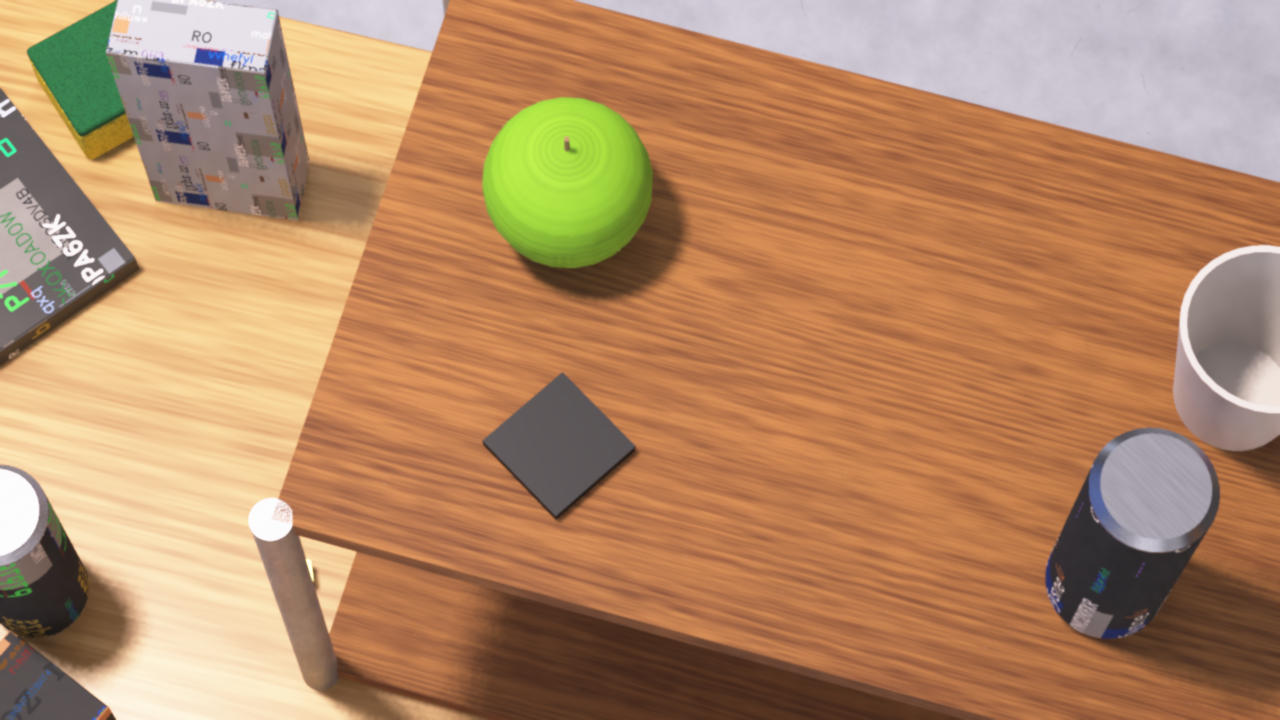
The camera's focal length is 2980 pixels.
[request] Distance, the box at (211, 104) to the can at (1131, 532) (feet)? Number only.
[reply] 1.9
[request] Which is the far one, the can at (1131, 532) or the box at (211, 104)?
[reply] box
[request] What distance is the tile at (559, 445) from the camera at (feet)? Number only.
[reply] 4.4
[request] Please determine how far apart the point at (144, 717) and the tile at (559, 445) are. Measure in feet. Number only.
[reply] 1.1
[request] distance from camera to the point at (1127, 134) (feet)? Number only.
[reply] 8.2
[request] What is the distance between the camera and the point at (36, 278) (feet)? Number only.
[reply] 5.3
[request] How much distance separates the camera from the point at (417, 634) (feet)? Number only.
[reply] 5.1
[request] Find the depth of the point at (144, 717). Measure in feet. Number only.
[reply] 5.1
